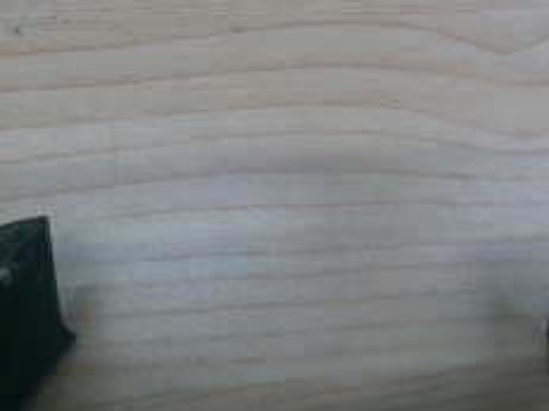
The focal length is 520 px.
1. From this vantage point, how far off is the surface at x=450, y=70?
12.7cm
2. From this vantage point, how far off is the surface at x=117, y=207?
10.7cm
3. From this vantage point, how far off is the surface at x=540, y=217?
10.9cm
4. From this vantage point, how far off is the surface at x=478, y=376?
9.4cm
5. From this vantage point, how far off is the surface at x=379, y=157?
11.5cm
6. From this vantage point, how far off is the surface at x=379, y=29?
13.2cm
